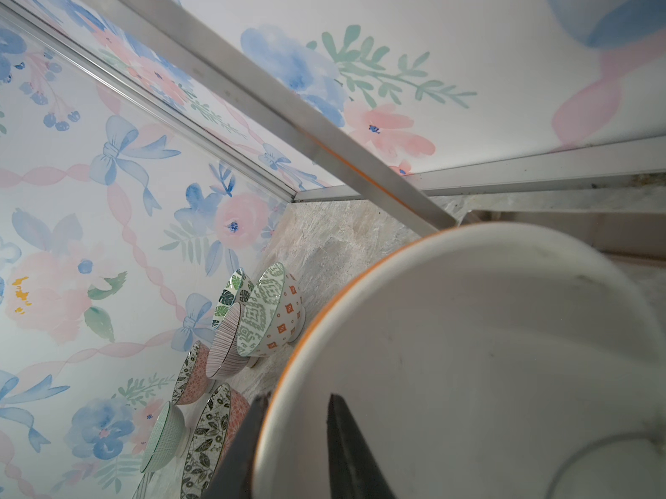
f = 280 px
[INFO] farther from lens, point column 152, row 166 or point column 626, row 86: point column 152, row 166
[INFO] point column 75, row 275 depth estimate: 21.7 in
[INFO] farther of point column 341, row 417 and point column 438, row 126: point column 438, row 126
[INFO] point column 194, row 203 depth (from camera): 25.8 in
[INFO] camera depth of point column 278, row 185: 28.1 in
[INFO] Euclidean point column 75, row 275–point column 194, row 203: 11.3 in
